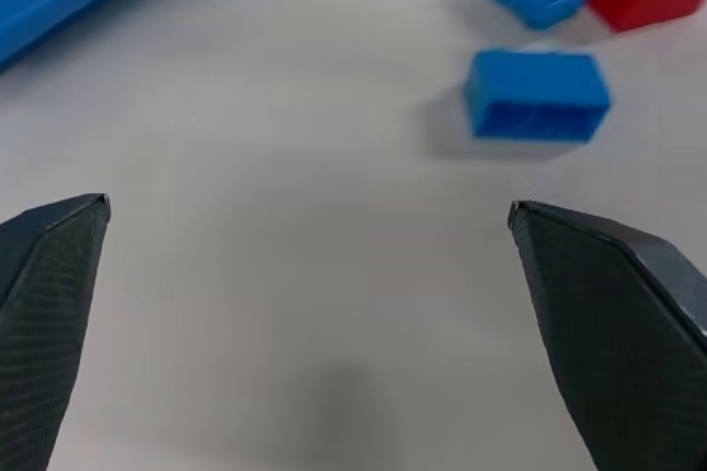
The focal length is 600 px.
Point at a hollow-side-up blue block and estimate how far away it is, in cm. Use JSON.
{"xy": [523, 95], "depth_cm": 16.0}
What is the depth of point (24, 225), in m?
0.078
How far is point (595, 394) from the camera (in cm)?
7.6
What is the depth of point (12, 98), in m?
0.181
